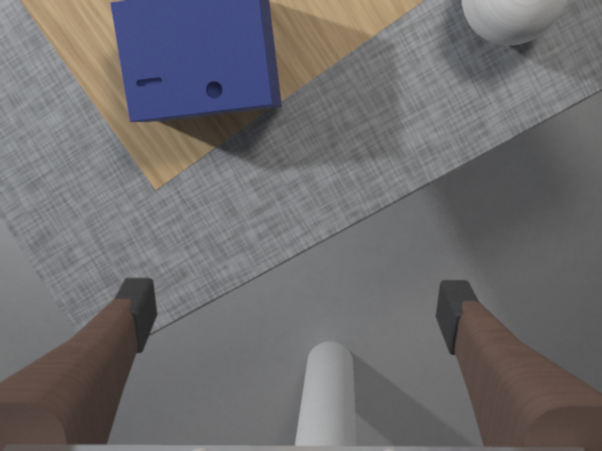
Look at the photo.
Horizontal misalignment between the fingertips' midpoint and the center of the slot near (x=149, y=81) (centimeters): 13.9 cm
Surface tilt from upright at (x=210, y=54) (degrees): 90 degrees
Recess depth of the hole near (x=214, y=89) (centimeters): 0.7 cm
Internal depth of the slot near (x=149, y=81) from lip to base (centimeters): 0.3 cm
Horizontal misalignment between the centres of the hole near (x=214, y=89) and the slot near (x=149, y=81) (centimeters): 4.4 cm
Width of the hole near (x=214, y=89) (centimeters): 1.1 cm
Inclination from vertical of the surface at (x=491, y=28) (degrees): 24 degrees
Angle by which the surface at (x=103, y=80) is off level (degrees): 0 degrees
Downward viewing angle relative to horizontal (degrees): 79 degrees
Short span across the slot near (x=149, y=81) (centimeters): 0.5 cm
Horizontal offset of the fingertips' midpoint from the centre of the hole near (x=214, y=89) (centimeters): 10.2 cm
